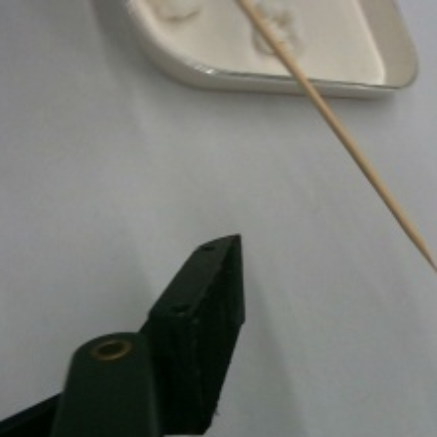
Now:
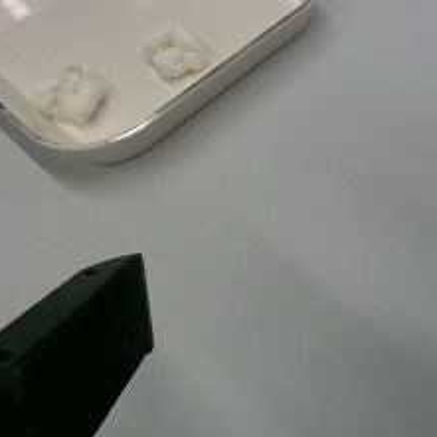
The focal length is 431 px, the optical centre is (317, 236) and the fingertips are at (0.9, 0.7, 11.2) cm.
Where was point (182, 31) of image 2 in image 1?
[301, 26]
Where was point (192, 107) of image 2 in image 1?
[261, 89]
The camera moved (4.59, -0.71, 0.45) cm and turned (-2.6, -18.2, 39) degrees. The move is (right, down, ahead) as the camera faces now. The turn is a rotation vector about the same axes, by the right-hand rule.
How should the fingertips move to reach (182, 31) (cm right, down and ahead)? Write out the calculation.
In image 1: (301, 26)
Lens distortion: small
Corrected for the turn = (301, 26) rotated by (2.6, 18.2, -39) degrees = (292, 19)
Disparity in x = 292 - 182 = 110 px
Pixels from centre = 292 - 317 = -25 px
Depth = (focal length * move right - pixels from centre * move ahead) / disparity = (431 * 4.59 - (-25) * 0.45) / 110 = (1978.29 - (-11.25)) / 110 = 1989.54 / 110 = 18.1 cm
Right of the camera = (x - centre x) * depth / focal length = (182 - 317) * 18.1 / 431 = -5.7 cm
Down from the camera = (y - centre y) * depth / focal length = (31 - 236) * 18.1 / 431 = -8.6 cm
Offset = (right, down, depth) - fingertips = (-5.7, -8.6, 18.1) - (0.9, 0.7, 11.2) = (-6.6, -9.3, 6.9) cm
Is that point where the fingertips would close? no
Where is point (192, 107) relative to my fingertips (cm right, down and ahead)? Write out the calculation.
In image 1: (261, 89)
Lens distortion: small
Corrected for the turn = (261, 89) rotated by (2.6, 18.2, -39) degrees = (302, 95)
Disparity in x = 302 - 192 = 110 px
Pixels from centre = 302 - 317 = -15 px
Depth = (focal length * move right - pixels from centre * move ahead) / disparity = (431 * 4.59 - (-15) * 0.45) / 110 = (1978.29 - (-6.75)) / 110 = 1985.04 / 110 = 18.0 cm
Right of the camera = (x - centre x) * depth / focal length = (192 - 317) * 18.0 / 431 = -5.2 cm
Down from the camera = (y - centre y) * depth / focal length = (107 - 236) * 18.0 / 431 = -5.4 cm
Offset = (right, down, depth) - fingertips = (-5.2, -5.4, 18.0) - (0.9, 0.7, 11.2) = (-6.1, -6.1, 6.8) cm
Is that point where the fingertips would close? no
